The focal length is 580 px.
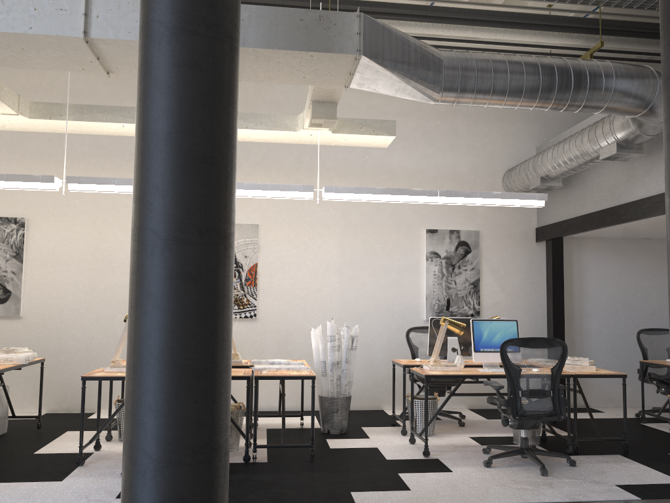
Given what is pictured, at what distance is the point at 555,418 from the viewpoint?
4.73 metres

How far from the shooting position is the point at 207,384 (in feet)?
9.24

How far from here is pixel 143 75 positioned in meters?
2.93

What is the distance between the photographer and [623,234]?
7.55m

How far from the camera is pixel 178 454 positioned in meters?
2.73

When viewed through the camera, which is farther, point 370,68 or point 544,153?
point 544,153

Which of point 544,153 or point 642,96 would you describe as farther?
point 544,153

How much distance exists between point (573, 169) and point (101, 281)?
18.5 feet

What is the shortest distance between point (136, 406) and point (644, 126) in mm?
4450

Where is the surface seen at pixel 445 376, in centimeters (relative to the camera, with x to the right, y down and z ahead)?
(99, 103, 516)

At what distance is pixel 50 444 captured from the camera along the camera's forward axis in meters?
5.40

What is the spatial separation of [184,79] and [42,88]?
5326mm

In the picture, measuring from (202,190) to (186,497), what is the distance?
146cm

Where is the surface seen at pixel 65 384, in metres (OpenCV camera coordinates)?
(-3.23, 1.48, 6.95)

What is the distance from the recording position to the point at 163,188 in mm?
2816

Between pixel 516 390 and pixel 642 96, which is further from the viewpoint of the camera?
pixel 516 390

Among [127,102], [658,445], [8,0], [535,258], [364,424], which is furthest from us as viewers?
[535,258]

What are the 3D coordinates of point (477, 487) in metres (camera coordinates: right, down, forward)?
(1.05, 1.67, 4.27)

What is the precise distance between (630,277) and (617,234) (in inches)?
30.4

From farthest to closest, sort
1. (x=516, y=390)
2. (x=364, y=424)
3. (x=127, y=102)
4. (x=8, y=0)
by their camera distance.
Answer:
(x=127, y=102) → (x=364, y=424) → (x=516, y=390) → (x=8, y=0)

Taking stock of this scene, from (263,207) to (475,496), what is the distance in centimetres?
448

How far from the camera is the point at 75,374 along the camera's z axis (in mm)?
6971

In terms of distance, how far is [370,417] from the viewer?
6.88 metres
